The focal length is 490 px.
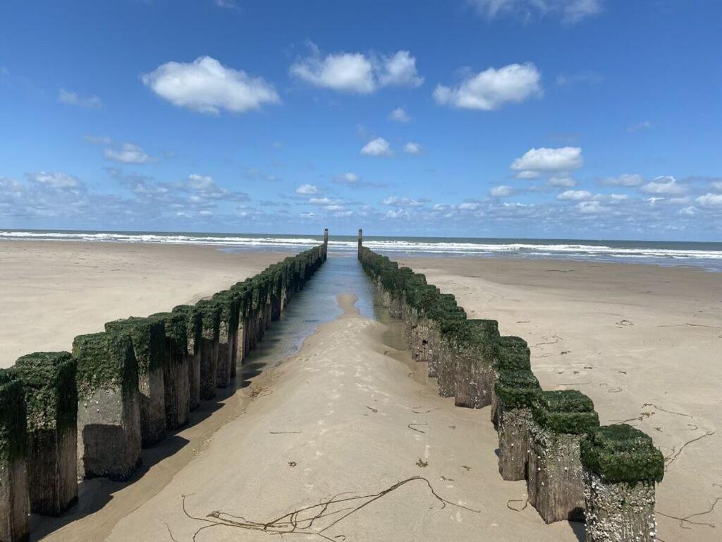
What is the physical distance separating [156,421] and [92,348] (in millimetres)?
1511

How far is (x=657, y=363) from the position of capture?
28.8 ft

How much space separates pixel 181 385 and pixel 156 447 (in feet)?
2.98

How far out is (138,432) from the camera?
5.44 m

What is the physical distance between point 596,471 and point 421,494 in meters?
1.74

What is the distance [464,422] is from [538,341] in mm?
5150

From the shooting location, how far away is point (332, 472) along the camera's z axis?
4.72 metres

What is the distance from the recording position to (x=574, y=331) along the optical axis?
11.8m

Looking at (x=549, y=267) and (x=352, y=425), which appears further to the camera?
(x=549, y=267)

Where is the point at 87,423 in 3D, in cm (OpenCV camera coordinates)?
(-285, 159, 507)

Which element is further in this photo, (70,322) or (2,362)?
(70,322)

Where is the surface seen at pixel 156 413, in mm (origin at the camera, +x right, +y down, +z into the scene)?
(-2515, 1744, 5984)

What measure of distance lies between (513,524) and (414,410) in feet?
9.38

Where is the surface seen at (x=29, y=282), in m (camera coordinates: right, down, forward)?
(-11.68, 0.41, 17.16)

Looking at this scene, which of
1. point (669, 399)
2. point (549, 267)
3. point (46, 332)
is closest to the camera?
point (669, 399)

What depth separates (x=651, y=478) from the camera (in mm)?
3113

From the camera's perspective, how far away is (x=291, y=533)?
12.6ft

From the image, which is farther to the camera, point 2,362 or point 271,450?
point 2,362

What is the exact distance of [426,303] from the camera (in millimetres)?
10016

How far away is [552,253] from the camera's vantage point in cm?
6006

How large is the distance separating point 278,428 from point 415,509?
7.36 ft

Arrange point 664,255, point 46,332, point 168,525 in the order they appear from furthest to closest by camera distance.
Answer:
point 664,255
point 46,332
point 168,525

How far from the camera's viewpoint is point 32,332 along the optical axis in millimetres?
10258
